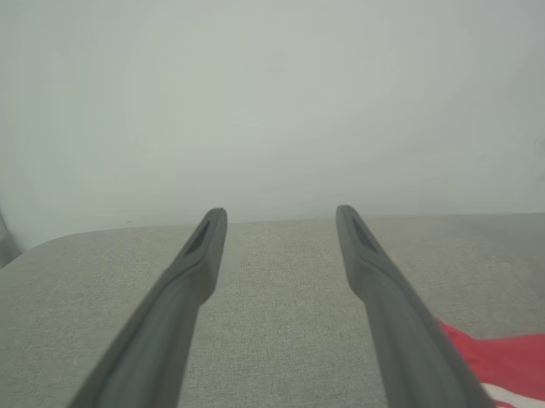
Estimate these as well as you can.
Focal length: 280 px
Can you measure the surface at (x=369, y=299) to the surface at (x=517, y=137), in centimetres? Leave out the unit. 85.3
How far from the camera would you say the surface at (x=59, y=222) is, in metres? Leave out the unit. 0.711
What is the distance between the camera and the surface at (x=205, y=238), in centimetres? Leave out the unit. 8.9
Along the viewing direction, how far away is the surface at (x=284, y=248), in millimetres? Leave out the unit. 410
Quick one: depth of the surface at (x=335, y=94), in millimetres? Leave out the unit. 589
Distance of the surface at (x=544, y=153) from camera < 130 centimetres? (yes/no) yes
